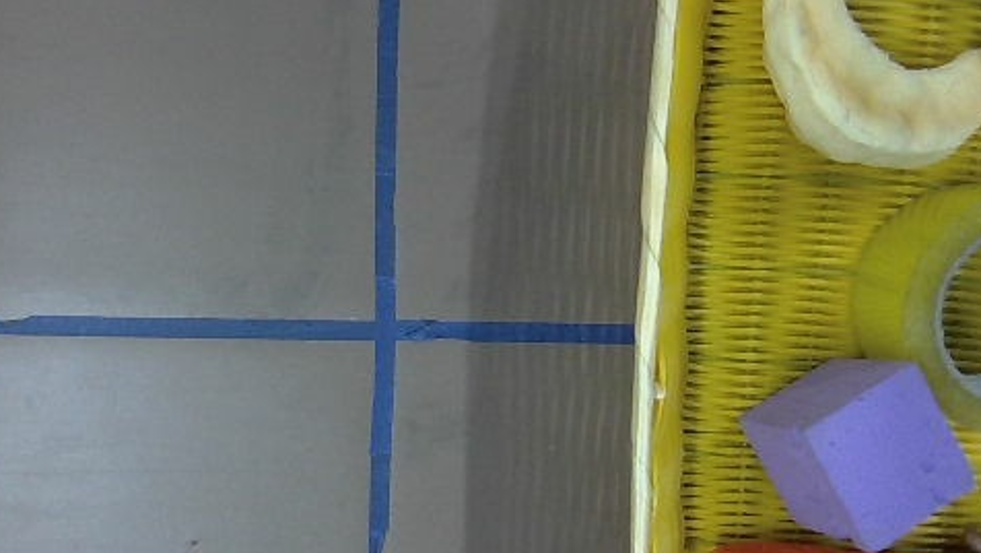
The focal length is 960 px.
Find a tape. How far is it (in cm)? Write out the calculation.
Location: (909, 263)
Edges: (956, 188), (956, 421)
Apparent size = 421 - 188 = 233 px
Physical size ≈ 10.2 cm
Distance from the camera = focal length * physical size / apparent size = 960 * 10.2 / 233 = 42.0 cm
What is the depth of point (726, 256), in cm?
45.3
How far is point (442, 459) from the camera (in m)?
0.47
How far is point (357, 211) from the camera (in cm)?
45.7
